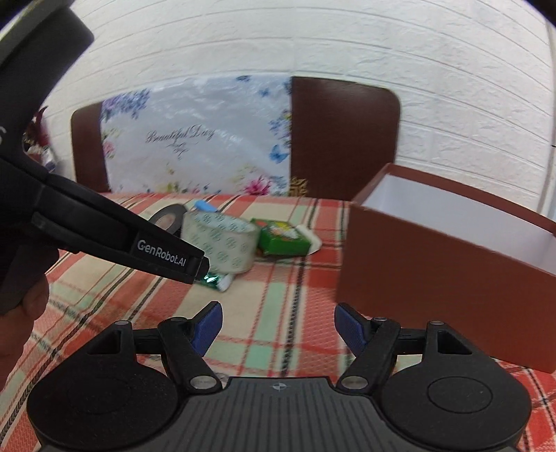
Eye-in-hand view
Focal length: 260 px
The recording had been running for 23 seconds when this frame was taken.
please estimate depth for pixel (283, 252)

About 0.300m.

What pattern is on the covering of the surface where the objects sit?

Stripes

How far apart, point to point, are the spot at (448, 278) and pixel (396, 333)?

Best guess: 0.118m.

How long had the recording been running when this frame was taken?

It had been running for 23 seconds.

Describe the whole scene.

A surface with a striped covering holds a small cluster of objects, including a whitish one and a green one, with a large brown container with a pale interior on the right. Black gripper parts are at the bottom, and another large black device reaches in from the left. Behind are a blue and white floral panel with dark brown sections and a pale wall.

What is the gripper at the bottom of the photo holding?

Nothing

